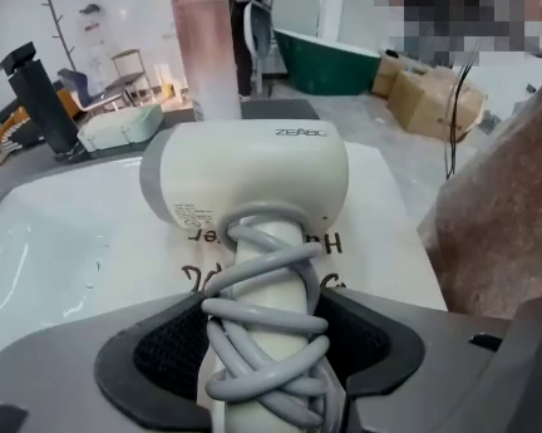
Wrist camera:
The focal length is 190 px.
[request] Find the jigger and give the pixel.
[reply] I don't see the jigger anywhere in the frame.
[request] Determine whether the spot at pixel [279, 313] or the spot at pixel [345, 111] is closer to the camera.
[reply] The closer one is the spot at pixel [279, 313].
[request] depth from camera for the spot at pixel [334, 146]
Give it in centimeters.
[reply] Looks like 10.6 cm.
